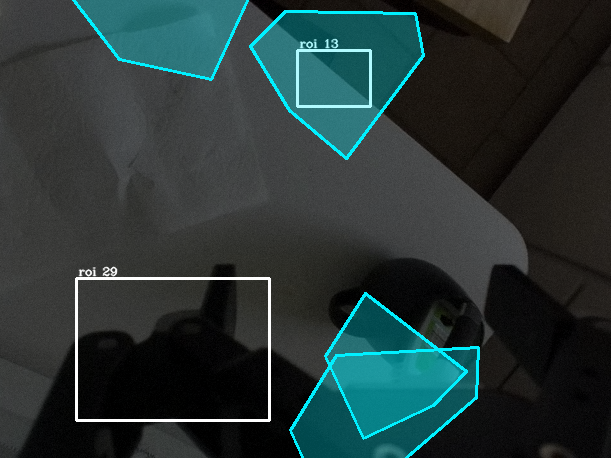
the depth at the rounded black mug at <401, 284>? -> about 17.4 inches
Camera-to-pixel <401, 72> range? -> about 47.8 inches
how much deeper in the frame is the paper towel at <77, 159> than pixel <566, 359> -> about 11.6 inches
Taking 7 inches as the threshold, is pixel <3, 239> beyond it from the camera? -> yes
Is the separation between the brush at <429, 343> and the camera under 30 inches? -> yes
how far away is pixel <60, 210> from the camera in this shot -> about 15.9 inches
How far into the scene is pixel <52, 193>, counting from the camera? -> about 15.7 inches
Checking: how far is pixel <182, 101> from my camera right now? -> about 16.2 inches
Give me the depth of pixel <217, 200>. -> about 17.3 inches
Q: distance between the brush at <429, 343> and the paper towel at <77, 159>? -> about 13.7 inches
